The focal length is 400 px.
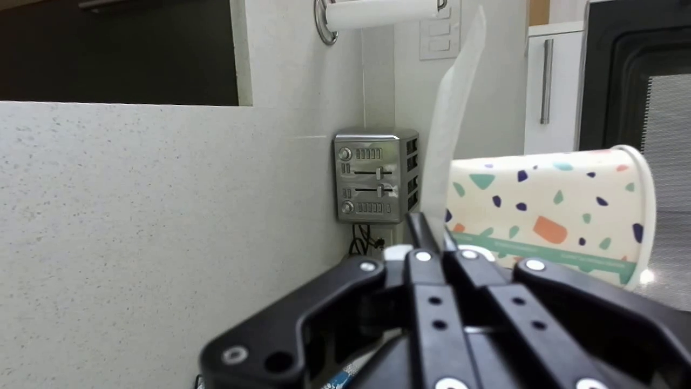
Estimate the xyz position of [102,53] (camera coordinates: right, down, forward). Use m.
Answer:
(-0.546, -0.318, 0.880)

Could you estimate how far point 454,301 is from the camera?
98mm

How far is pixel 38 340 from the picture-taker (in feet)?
1.39

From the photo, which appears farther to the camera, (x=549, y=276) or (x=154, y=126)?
(x=154, y=126)

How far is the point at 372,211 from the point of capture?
43.55 inches

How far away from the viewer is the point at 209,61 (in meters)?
0.79

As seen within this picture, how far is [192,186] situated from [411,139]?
0.68 metres

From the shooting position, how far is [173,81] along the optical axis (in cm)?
82.6

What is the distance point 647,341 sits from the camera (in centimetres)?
9.5

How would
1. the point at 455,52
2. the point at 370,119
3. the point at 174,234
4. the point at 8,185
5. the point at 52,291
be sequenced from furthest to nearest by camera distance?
1. the point at 370,119
2. the point at 455,52
3. the point at 174,234
4. the point at 52,291
5. the point at 8,185

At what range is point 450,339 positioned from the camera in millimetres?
83

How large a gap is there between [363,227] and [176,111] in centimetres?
83.7

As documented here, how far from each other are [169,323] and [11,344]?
8.14 inches

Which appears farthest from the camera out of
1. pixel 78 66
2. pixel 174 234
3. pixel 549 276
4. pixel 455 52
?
pixel 455 52

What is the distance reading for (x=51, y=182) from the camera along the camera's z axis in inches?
16.92

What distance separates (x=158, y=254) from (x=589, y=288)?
0.57 m

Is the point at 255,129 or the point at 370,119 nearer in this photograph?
the point at 255,129

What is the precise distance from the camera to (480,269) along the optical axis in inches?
4.72

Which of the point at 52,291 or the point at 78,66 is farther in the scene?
the point at 78,66

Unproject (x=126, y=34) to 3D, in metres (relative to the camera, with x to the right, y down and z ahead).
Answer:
(-0.474, -0.346, 0.846)

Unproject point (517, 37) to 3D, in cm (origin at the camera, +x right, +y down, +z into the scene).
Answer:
(48.9, -46.0, 114.8)

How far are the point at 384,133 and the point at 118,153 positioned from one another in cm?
68.6

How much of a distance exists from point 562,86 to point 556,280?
0.86m
